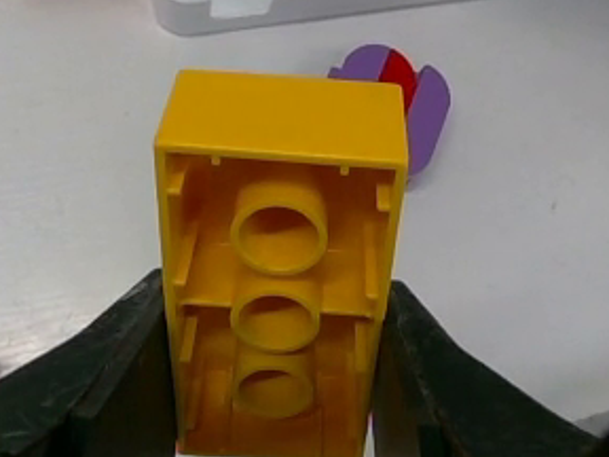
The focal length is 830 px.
Distance of the yellow brick at (280, 259) from the lens?
A: 0.120 meters
B: 0.074 meters
Answer: A
Okay, how far behind pixel (373, 134) does pixel (599, 426) sit?
A: 0.678 meters
B: 0.313 meters
Answer: B
How far does pixel (100, 3) sit from pixel (20, 223)?
A: 0.540 meters
B: 0.255 meters
C: 0.120 meters
Answer: C
So how far away from us is pixel (100, 3) in this picture?
A: 0.422 meters
B: 0.243 meters
Answer: A
Less than 0.6 meters between the lens and pixel (20, 223)?
A: Yes
B: No
Answer: A
